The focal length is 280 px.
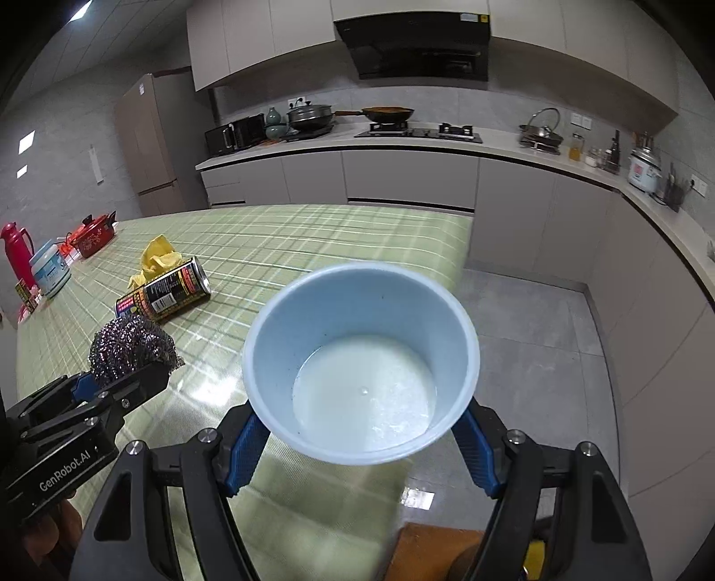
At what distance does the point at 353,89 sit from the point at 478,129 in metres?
0.93

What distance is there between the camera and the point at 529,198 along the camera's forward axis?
1.19m

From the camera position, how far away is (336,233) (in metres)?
0.39

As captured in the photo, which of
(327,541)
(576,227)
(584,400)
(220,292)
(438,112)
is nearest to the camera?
(327,541)

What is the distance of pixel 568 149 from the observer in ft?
3.93

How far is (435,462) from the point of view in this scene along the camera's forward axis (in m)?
0.89

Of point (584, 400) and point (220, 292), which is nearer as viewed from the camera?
point (220, 292)

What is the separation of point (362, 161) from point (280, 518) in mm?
1598

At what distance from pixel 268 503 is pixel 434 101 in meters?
2.06

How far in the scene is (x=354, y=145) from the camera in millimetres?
1355

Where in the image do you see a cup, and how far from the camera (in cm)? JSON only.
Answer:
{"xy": [362, 353], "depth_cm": 13.2}

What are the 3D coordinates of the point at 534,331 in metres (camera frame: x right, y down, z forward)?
(0.943, 0.126, 1.265)

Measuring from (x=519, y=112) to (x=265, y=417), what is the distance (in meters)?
2.07

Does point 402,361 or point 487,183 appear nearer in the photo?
point 402,361

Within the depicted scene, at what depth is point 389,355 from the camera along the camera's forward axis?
0.13m

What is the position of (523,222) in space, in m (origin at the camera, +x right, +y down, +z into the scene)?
(0.928, -0.485, 1.301)

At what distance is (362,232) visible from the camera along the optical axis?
38.0 cm

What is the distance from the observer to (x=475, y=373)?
0.274ft
